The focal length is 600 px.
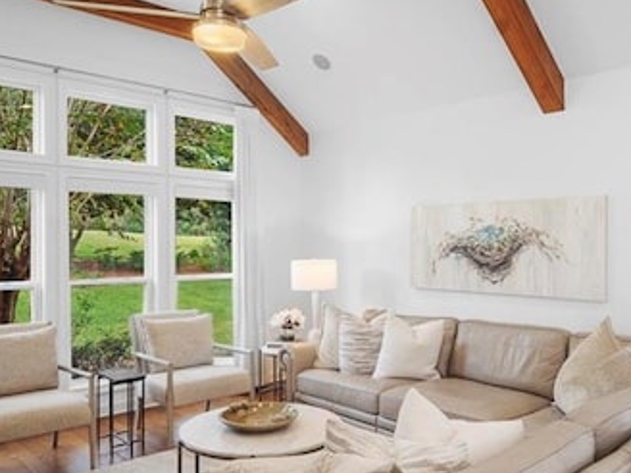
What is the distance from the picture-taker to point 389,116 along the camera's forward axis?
18.2ft

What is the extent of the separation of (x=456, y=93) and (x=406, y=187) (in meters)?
1.00

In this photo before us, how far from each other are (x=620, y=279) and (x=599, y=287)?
0.50ft

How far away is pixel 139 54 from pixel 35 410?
3.09 meters

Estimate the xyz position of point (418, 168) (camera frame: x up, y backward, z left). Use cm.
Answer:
(61, -529, -93)

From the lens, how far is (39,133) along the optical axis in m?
5.14

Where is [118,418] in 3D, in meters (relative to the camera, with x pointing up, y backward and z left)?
(-1.48, -5.30, 1.57)

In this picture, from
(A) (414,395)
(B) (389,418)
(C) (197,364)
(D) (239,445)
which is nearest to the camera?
(A) (414,395)

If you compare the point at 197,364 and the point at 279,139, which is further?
the point at 279,139

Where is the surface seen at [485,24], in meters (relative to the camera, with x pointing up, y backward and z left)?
(1.48, -4.02, -1.19)

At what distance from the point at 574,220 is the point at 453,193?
116 cm

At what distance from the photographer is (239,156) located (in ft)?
19.8

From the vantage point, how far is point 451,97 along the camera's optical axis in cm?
488

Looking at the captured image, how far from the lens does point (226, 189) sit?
6.08 metres

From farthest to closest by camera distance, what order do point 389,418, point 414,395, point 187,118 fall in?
point 187,118, point 389,418, point 414,395

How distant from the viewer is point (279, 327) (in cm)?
570

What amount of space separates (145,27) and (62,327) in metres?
2.57

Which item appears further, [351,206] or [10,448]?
[351,206]

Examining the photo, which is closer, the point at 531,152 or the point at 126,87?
the point at 531,152

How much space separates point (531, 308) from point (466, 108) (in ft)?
5.63

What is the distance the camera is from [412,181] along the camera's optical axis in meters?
5.35

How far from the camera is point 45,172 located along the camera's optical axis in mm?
5120

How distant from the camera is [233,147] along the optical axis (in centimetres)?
617
